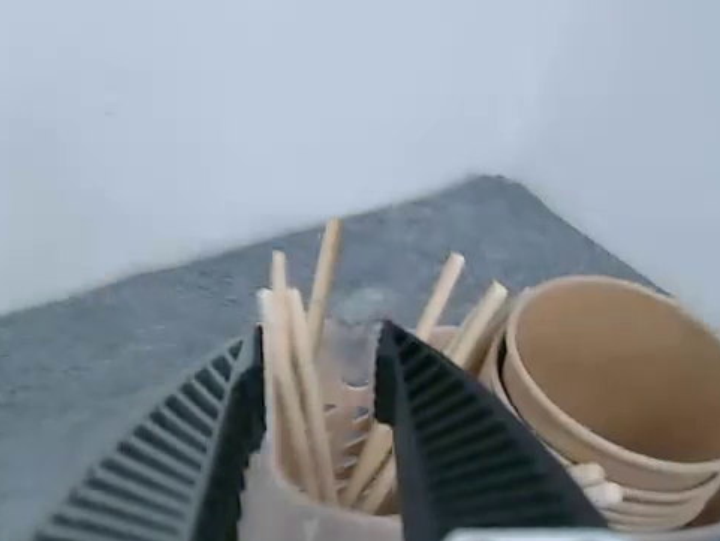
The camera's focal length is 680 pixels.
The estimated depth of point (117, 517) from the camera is 0.084 m.
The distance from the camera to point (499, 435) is 0.097 m.
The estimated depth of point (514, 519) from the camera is 0.082 m.
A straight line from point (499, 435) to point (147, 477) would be 0.048 m long.
